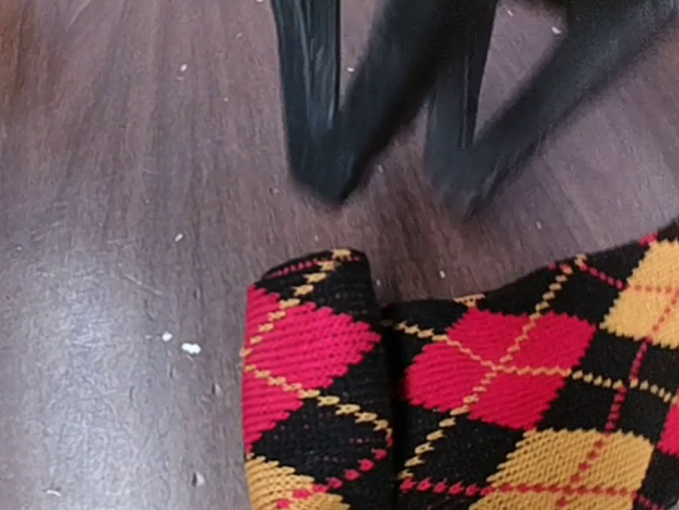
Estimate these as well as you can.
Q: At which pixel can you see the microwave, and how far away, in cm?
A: There isn't a microwave in this view.
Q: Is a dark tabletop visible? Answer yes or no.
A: Yes.
